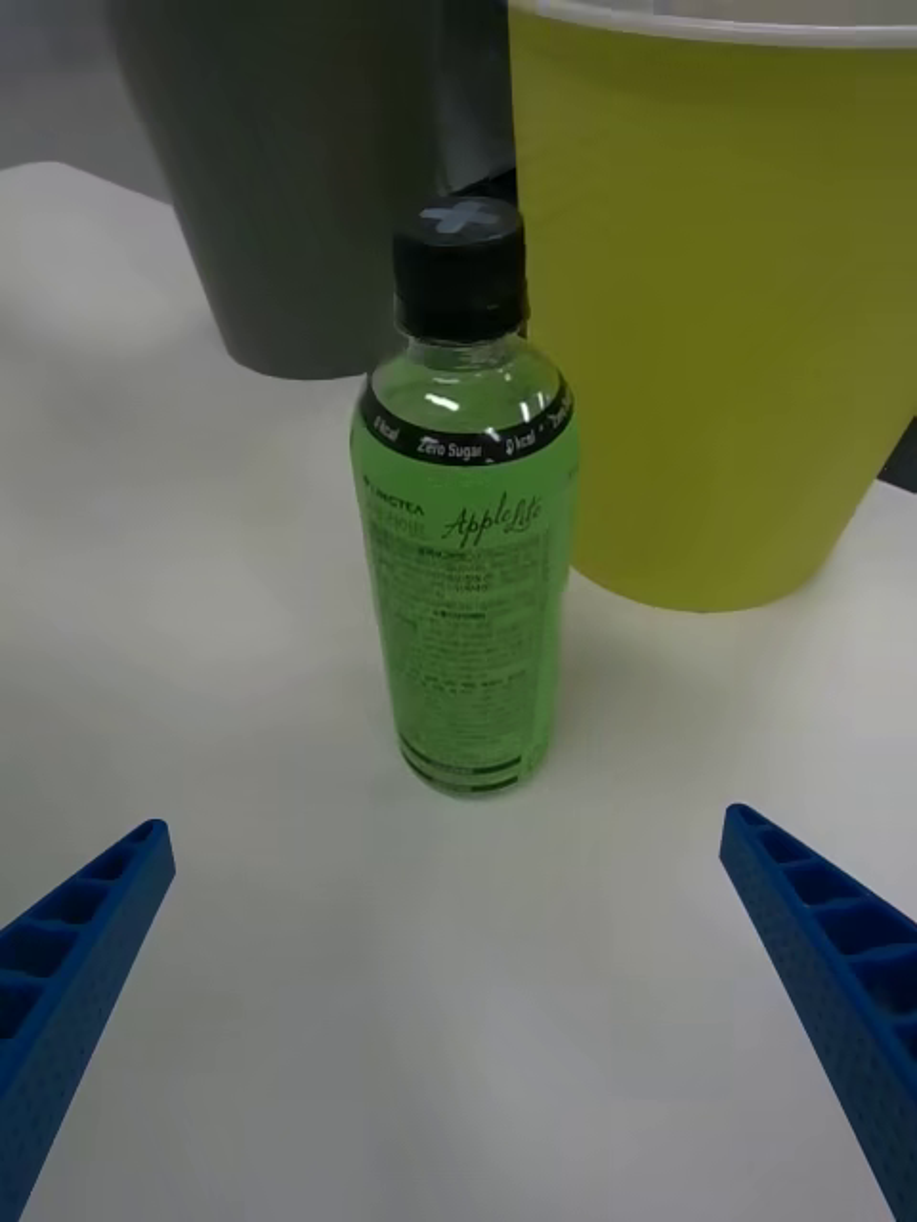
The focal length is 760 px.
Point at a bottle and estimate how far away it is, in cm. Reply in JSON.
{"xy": [467, 468], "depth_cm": 17.9}
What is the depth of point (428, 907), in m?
0.267
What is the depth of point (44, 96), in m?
1.537
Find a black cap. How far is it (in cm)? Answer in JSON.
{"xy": [453, 270], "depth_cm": 15.9}
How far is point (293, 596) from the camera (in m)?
0.376
